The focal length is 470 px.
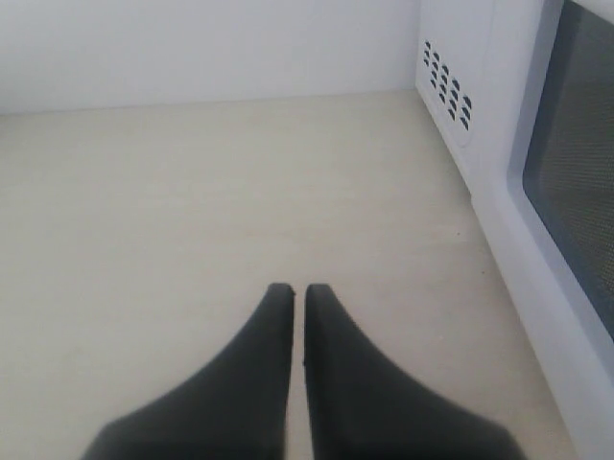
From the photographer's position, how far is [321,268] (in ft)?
1.19

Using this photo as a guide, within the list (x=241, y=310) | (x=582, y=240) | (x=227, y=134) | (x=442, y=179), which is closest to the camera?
(x=582, y=240)

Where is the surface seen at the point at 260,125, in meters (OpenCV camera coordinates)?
(-0.053, -0.099, 0.560)

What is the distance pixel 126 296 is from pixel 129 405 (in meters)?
0.09

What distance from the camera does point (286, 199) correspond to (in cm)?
43.7

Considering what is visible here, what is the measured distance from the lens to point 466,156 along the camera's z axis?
40.7cm

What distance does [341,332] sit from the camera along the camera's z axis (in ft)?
0.30

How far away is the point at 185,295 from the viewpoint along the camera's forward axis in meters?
0.35

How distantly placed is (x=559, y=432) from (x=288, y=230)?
0.766 feet

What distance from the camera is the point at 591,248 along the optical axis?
0.815 ft

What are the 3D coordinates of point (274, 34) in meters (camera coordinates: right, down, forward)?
(-0.035, -0.202, 0.552)

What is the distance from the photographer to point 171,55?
564mm

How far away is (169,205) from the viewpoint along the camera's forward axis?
1.450ft

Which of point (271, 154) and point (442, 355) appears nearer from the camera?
point (442, 355)

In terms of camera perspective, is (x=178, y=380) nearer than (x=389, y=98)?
Yes

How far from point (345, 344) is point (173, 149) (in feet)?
1.56

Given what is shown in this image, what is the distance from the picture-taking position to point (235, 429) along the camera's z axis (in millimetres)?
54

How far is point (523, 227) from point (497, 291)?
0.177 ft

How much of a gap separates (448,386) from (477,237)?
0.14m

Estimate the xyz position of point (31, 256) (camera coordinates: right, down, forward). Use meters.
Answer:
(-0.229, 0.040, 0.398)

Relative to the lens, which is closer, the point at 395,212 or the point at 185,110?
the point at 395,212

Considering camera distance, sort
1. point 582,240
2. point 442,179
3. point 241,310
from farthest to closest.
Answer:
point 442,179 > point 241,310 > point 582,240

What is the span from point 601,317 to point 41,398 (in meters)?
0.32
